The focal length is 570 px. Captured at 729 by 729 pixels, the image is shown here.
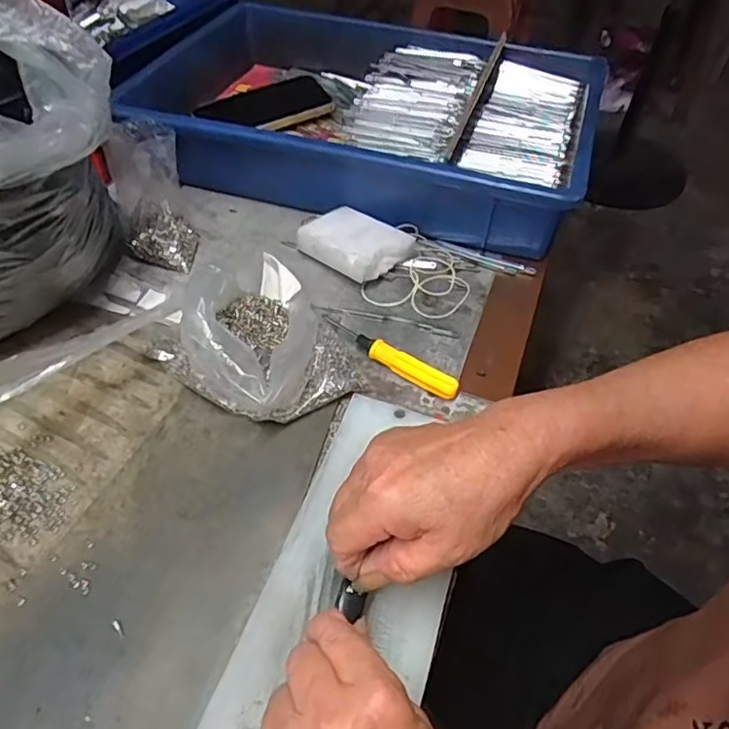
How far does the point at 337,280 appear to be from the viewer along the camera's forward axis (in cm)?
47.6

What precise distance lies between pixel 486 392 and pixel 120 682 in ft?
1.010

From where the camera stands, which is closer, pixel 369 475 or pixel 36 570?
pixel 369 475

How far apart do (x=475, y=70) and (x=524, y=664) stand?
1.857 ft

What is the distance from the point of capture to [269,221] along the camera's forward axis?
53.2cm

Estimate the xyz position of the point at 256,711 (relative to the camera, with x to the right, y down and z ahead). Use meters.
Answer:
(-0.051, 0.162, 0.269)

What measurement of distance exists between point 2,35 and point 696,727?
1.628 feet

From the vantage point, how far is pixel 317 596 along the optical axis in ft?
1.013

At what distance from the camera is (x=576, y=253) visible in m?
1.514

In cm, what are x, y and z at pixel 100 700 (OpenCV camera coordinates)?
(-12.7, 16.2, 27.8)

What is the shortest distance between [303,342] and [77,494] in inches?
6.73

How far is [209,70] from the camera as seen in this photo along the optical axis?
0.707 m

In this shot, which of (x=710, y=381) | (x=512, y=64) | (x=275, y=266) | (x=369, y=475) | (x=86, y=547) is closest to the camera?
(x=369, y=475)

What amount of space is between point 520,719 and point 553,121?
0.509 metres

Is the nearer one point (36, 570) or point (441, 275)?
point (36, 570)

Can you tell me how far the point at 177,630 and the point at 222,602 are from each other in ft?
0.083

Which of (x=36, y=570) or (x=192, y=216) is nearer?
(x=36, y=570)

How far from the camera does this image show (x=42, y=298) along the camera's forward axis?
0.386 m

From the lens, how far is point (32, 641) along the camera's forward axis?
0.962 ft

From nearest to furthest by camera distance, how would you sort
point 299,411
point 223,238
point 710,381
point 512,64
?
1. point 710,381
2. point 299,411
3. point 223,238
4. point 512,64

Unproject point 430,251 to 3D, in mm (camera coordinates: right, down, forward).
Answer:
(58, -100, 505)

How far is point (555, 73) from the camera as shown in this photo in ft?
1.999

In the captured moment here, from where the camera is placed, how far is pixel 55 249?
362 mm
